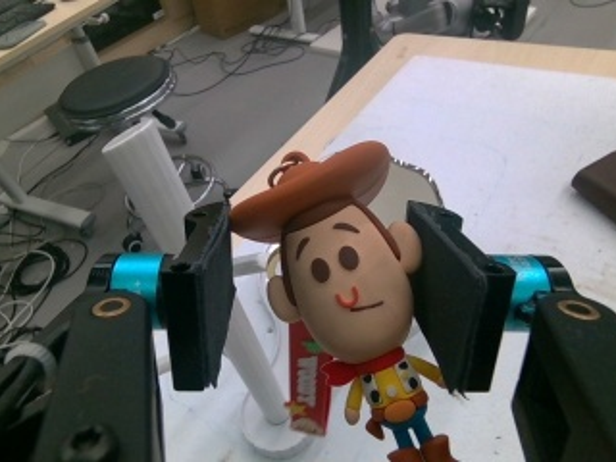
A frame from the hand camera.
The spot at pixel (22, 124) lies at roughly 5.9 ft from the camera.
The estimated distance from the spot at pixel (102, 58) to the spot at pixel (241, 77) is 2.8 ft.
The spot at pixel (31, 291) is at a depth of 4.1 ft.
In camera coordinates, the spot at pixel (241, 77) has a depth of 6.7 ft.
